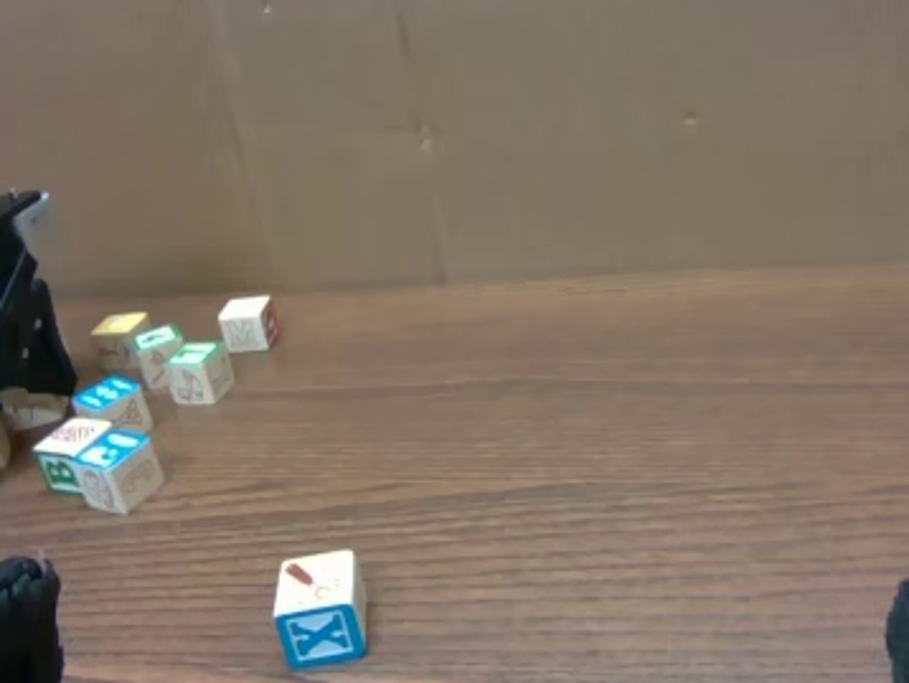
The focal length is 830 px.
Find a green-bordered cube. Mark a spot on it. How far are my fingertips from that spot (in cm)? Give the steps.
Where the fingertips would meet: pixel (496, 606), depth ≈ 9.5 cm
Green-bordered cube: pixel (79, 432), depth ≈ 45.4 cm
Ahead = object depth − fingertip depth = 45.4 − 9.5 = 35.9 cm
Right of the fingertips ≈ -23.1 cm
Down from the fingertips ≈ 3.7 cm
Total distance = √(ahead² + right² + down²) = √(35.9² + (-23.1)² + 3.7²) = 42.8 cm
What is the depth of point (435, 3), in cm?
56.6
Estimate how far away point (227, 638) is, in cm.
34.3
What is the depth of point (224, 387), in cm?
53.9
